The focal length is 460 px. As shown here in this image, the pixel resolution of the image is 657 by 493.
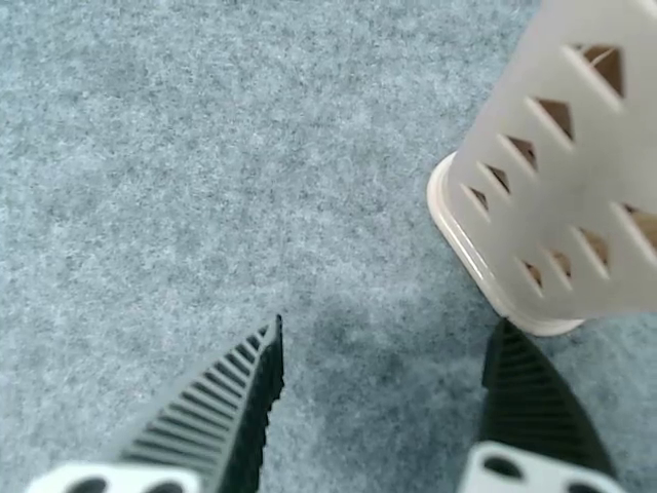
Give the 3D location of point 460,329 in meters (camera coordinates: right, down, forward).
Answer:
(0.040, 0.024, 0.141)

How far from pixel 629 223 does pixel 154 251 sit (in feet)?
0.410

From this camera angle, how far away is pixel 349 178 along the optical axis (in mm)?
151

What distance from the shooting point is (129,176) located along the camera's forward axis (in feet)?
0.496

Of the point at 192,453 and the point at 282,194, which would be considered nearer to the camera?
the point at 192,453

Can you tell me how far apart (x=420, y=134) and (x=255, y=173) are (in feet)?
0.184

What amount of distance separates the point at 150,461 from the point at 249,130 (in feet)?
0.353

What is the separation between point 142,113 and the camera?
0.511ft

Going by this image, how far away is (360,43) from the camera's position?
0.529 ft

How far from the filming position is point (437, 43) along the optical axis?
6.36 inches

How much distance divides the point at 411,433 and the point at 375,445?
0.036 feet

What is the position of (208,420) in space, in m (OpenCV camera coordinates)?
(-0.022, 0.032, 0.086)

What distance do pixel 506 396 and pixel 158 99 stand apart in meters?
0.138

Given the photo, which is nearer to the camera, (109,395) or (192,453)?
(192,453)

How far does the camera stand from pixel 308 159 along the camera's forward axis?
15.2cm

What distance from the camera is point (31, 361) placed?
0.138 m

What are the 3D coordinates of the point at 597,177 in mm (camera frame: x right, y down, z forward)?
(46, -12, 80)

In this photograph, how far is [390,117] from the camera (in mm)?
155

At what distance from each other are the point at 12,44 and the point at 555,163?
179mm

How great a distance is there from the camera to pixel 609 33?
0.065 meters

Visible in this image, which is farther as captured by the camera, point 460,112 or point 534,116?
point 460,112
